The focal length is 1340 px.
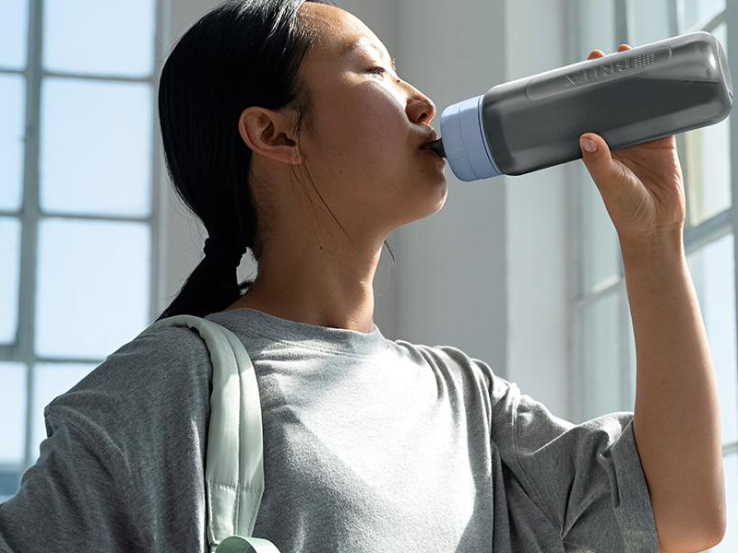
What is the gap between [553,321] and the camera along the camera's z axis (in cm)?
274

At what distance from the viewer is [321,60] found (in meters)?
0.93

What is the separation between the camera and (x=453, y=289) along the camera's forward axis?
10.1ft

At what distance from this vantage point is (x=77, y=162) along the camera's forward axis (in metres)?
3.60

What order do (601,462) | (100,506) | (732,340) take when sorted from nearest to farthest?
(100,506), (601,462), (732,340)

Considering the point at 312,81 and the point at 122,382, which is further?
the point at 312,81

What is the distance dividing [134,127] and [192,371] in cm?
293

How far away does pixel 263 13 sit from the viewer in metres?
0.95

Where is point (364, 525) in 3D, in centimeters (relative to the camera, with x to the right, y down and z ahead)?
(0, 15, 78)

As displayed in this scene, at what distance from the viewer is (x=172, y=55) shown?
3.27 ft

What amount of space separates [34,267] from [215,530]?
2.91m

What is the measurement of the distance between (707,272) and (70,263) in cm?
192

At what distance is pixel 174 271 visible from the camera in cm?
344

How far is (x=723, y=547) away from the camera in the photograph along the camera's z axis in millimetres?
2055

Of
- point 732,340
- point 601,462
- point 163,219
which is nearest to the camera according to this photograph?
point 601,462

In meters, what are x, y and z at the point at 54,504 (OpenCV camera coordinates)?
(-0.17, 0.13, 0.73)

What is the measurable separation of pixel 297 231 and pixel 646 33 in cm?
172

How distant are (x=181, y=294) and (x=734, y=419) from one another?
1.25 meters

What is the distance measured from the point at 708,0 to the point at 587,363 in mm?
788

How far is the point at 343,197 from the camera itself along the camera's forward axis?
0.90 m

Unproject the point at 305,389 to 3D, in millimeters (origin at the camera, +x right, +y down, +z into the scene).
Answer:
(-39, 70, 827)

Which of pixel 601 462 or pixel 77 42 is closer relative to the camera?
pixel 601 462

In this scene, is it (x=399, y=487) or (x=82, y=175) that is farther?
(x=82, y=175)
